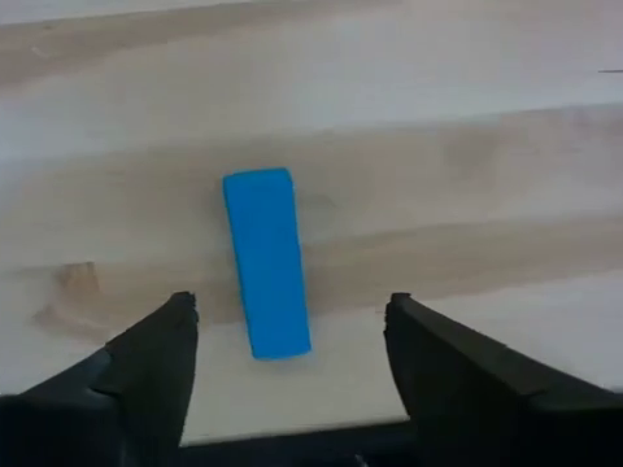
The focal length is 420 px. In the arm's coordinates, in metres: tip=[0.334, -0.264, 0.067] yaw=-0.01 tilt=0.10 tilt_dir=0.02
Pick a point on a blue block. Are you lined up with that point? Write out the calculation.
Blue block: pixel (257, 188)
Spot straight below the gripper: (267, 238)
Offset right in the image ~ -0.004 m
Offset up in the image ~ 0.019 m
Image right, in the arm's axes = (cos(yaw), sin(yaw)) = (cos(-0.01), sin(-0.01)) = (1.000, -0.010)
Image up, in the arm's axes = (-sin(yaw), cos(yaw)) = (0.010, 1.000)
Move = offset right * image right + offset up * image up = -0.004 * (1.000, -0.010) + 0.019 * (0.010, 1.000) = (-0.004, 0.019) m
Goal = tip + move = (0.334, -0.264) + (-0.004, 0.019) = (0.330, -0.245) m
Distance to move = sqrt((-0.004)**2 + 0.019**2) = 0.019 m
Lined up (within 0.02 m)? 0.019 < 0.02, so yes
